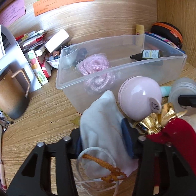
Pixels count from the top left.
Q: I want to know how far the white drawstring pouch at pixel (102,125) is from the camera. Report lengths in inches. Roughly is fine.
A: 3 inches
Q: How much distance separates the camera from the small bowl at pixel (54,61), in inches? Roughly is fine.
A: 9 inches
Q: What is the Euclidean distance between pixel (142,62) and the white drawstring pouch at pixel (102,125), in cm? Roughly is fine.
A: 9 centimetres
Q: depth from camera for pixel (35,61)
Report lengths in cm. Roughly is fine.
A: 18 centimetres
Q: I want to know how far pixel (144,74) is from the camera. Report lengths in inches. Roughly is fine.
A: 5 inches
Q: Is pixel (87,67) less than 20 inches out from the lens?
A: yes
